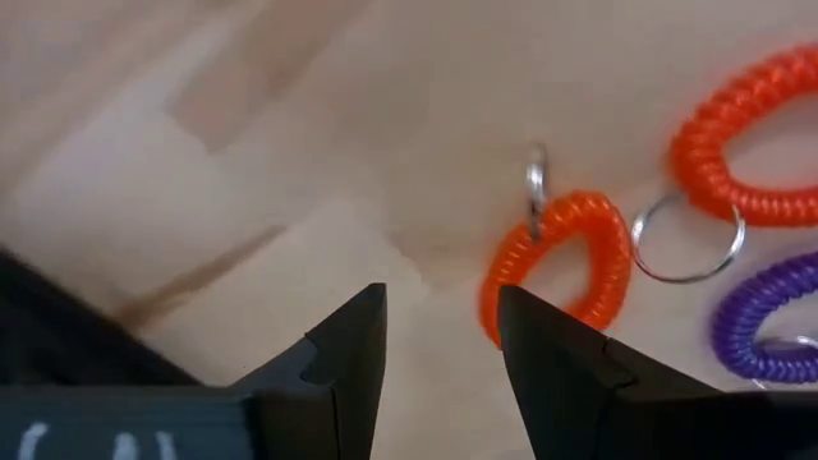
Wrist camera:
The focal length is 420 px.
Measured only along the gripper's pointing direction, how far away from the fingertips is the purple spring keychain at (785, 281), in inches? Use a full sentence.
Measured along the approach axis, the fingertips are short of the purple spring keychain at (785, 281) by 0.5 inches.

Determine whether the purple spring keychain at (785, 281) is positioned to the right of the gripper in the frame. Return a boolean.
true

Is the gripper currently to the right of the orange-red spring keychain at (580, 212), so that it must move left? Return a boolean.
false

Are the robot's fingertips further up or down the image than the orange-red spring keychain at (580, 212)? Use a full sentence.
In the image, the robot's fingertips appear further down.

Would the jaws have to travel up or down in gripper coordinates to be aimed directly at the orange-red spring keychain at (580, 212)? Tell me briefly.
Shift up.

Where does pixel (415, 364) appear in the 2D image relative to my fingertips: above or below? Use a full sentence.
In the 2D image, pixel (415, 364) is below the fingertips.

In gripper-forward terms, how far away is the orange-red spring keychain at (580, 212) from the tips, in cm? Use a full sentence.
Projected onto the approach axis, the distance from the fingertips to the orange-red spring keychain at (580, 212) comes to 1.2 centimetres.

